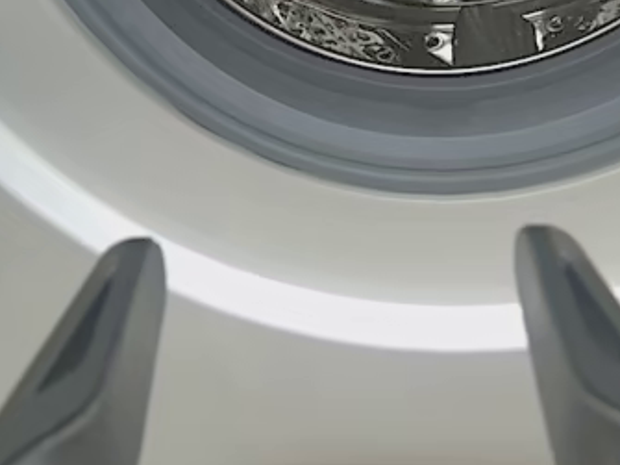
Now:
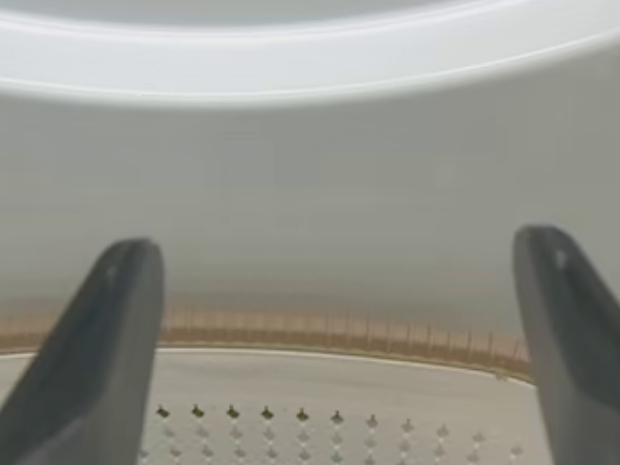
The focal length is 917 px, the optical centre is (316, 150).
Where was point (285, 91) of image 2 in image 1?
[490, 342]
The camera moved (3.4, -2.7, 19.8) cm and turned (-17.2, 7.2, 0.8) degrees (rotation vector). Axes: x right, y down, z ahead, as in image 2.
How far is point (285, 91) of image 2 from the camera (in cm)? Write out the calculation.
In image 1: (490, 342)
Lens distortion: small
With the camera's turn undone = (490, 342) rotated by (17.2, -7.2, -0.8) degrees = (371, 61)
Parallax in x = 371 - 285 = 86 px
Pixels from centre = 371 - 316 = 55 px
Depth = (focal length × move right - pixels from centre × move ahead) / parallax = (917 × 3.4 - 55 × 19.8) / 86 = (3117.8 - 1089) / 86 = 2028.8 / 86 = 23.6 cm
